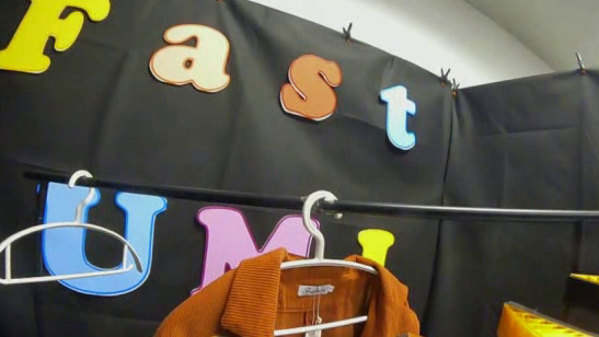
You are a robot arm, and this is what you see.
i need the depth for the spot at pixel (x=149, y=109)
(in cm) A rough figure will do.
About 85 cm.

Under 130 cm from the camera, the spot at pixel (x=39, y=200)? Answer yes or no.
Yes.

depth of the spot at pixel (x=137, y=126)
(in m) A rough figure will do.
About 0.83 m.

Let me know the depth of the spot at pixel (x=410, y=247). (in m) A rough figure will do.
About 1.07 m.

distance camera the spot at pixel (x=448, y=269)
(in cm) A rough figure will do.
About 106 cm.

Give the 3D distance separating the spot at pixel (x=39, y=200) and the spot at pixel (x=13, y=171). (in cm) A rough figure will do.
About 12 cm.

